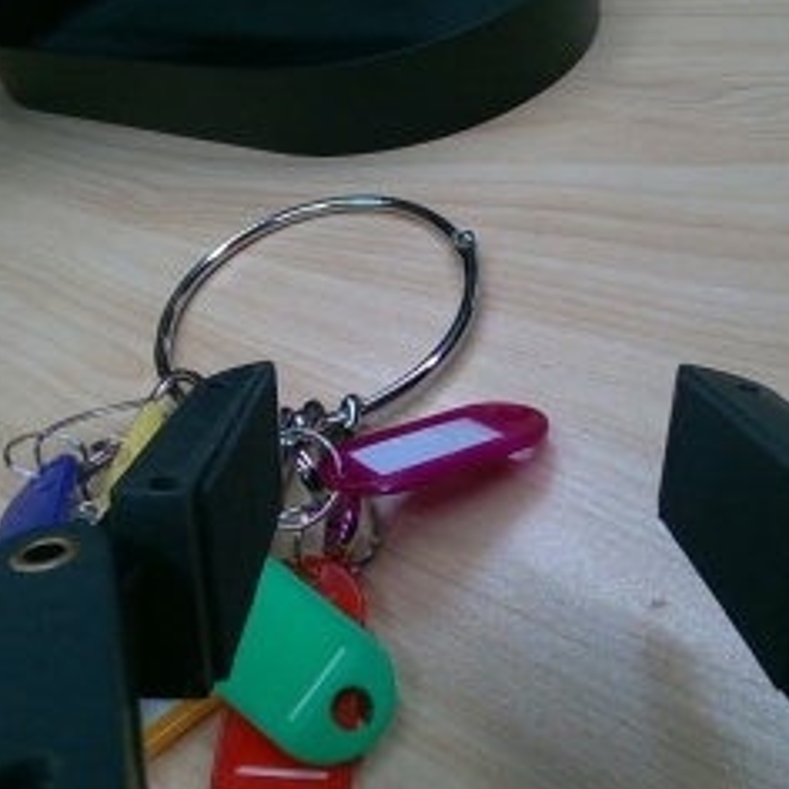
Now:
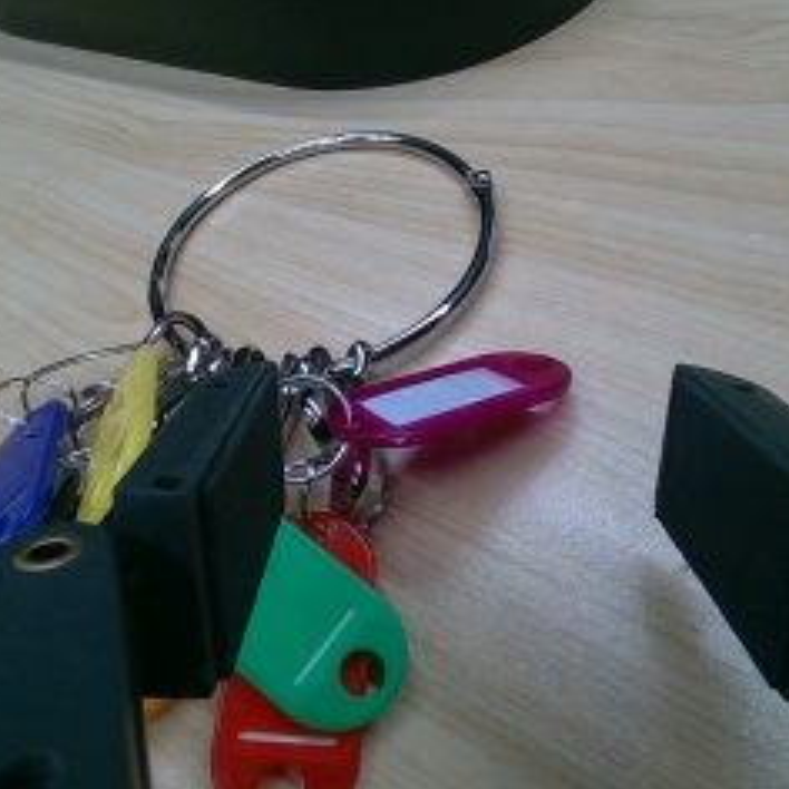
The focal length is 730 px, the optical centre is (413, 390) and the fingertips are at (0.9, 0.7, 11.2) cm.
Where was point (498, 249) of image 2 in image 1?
[481, 305]
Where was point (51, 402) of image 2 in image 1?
[63, 456]
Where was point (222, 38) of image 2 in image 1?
[224, 110]
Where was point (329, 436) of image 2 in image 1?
[320, 485]
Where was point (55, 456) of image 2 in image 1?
[66, 506]
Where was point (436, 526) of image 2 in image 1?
[422, 569]
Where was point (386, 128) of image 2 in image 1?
[376, 192]
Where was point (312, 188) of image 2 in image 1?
[308, 250]
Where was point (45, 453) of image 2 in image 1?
[56, 503]
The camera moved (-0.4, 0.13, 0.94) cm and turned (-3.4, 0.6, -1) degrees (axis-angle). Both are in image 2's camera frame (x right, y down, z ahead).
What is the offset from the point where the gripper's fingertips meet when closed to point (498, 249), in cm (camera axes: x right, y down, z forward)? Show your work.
Match in image 1: (481, 305)
Lens distortion: small
Corrected for the turn = (481, 305) rotated by (3.4, -0.6, 1) degrees = (476, 262)
Disparity in x = 476 - 498 = -22 px
Pixels from centre = 476 - 413 = 63 px
Depth = (focal length * move right - pixels from centre * move ahead) / disparity = (730 * (-0.4) - 63 * 0.94) / (-22) = (-292 - 59.22) / (-22) = -351.22 / (-22) = 16.0 cm
Right of the camera = (x - centre x) * depth / focal length = (498 - 413) * 16.0 / 730 = 1.9 cm
Down from the camera = (y - centre y) * depth / focal length = (249 - 390) * 16.0 / 730 = -3.1 cm
From the fingertips = (right, down, depth) - fingertips = (1.9, -3.1, 16.0) - (0.9, 0.7, 11.2) = (1.0, -3.8, 4.8) cm
Between the fingers? no
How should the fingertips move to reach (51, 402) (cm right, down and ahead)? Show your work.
Match in image 1: (63, 456)
Lens distortion: small
Corrected for the turn = (63, 456) rotated by (3.4, -0.6, 1) degrees = (54, 407)
Disparity in y = 407 - 402 = 5 px, too small to triangulate
Depth by eye ~ 14.9 cm
Right of the camera = (x - centre x) * depth / focal length = (51 - 413) * 14.9 / 730 = -7.4 cm
Down from the camera = (y - centre y) * depth / focal length = (402 - 390) * 14.9 / 730 = 0.2 cm
From the fingertips = (right, down, depth) - fingertips = (-7.4, 0.2, 14.9) - (0.9, 0.7, 11.2) = (-8.3, -0.5, 3.7) cm
Between the fingers? no
